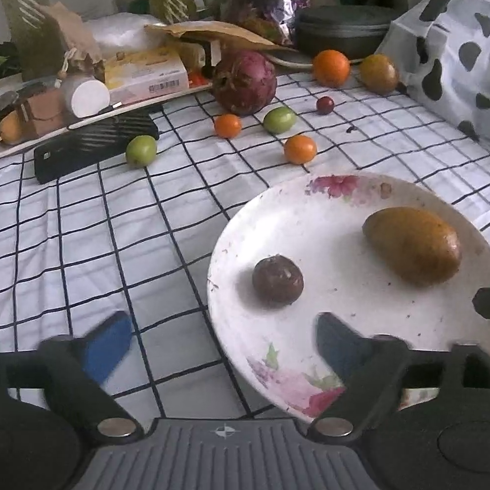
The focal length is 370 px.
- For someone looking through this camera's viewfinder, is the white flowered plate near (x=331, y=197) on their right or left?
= right
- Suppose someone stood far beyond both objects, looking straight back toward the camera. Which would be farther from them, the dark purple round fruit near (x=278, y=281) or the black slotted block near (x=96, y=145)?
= the dark purple round fruit
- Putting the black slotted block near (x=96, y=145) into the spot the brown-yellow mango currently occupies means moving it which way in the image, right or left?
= right
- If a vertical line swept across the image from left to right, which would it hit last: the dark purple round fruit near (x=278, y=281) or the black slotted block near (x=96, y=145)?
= the dark purple round fruit
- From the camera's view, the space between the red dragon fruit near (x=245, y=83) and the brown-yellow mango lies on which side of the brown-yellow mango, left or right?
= left
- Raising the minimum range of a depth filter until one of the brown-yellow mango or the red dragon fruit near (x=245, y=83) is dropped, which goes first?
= the brown-yellow mango
